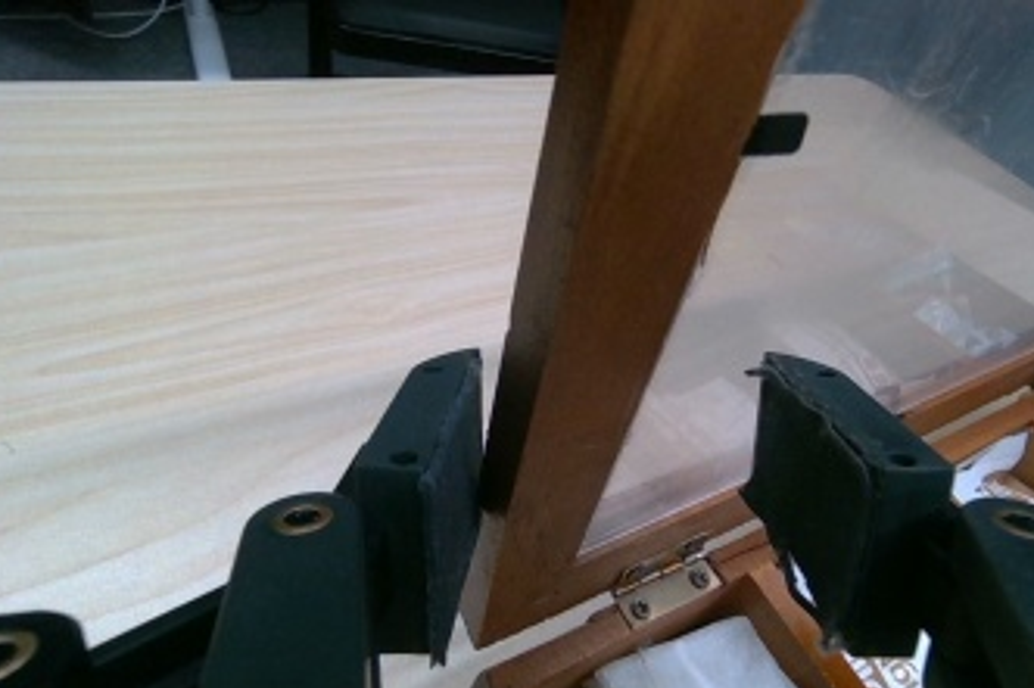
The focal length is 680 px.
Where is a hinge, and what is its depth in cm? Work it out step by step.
Pixel: (674, 577)
Opposite edges: (655, 559), (679, 606)
Apparent size = √((679 - 655)² + (606 - 559)²) = 53 px
Physical size ≈ 1.1 cm
Depth = focal length × physical size / apparent size = 680 × 1.1 / 53 = 14.1 cm
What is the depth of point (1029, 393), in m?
0.219
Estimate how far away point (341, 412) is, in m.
0.213
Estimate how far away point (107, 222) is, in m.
0.247
